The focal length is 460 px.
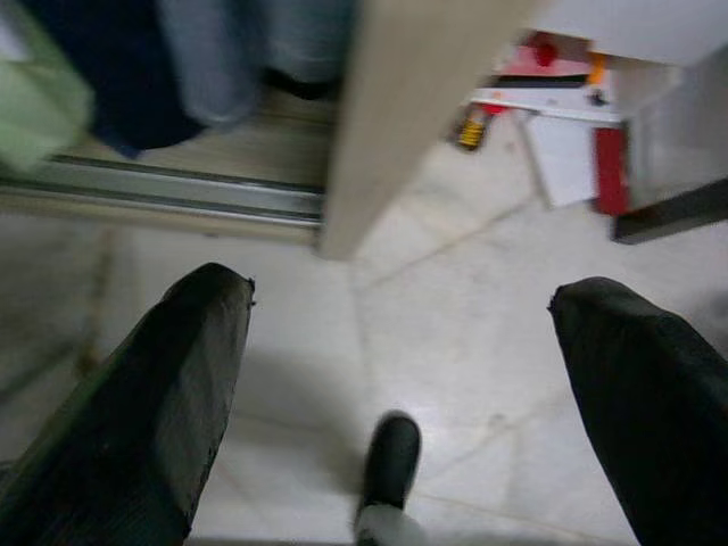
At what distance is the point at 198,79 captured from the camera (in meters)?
0.297

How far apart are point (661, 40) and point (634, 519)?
2.107ft

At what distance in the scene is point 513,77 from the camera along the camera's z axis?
2.195ft

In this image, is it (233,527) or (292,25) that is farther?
(233,527)

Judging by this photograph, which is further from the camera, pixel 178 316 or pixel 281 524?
pixel 281 524

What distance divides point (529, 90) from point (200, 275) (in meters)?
0.710

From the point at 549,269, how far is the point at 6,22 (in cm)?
68.9

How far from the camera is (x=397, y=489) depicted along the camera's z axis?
0.612 m

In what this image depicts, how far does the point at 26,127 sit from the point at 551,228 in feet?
2.195

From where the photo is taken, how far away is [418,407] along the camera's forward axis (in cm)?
66.2

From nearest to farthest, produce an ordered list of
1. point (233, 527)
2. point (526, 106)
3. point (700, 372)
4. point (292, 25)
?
point (700, 372)
point (292, 25)
point (233, 527)
point (526, 106)

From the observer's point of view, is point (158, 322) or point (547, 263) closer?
point (158, 322)

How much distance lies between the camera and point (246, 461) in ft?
2.040

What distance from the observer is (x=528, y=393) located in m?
0.689

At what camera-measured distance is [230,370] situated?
0.300ft

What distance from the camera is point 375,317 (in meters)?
0.668

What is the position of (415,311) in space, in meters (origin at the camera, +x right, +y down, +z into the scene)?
(0.073, 0.062, 0.677)

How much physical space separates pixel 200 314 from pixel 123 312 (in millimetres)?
637

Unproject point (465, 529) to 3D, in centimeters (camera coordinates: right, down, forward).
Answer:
(14.2, 37.3, 65.3)

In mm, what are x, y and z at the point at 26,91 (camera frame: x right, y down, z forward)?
(-245, -128, 328)

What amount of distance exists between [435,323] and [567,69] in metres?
0.426

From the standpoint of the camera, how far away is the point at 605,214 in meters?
0.724

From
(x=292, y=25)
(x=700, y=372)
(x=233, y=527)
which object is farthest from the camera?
(x=233, y=527)
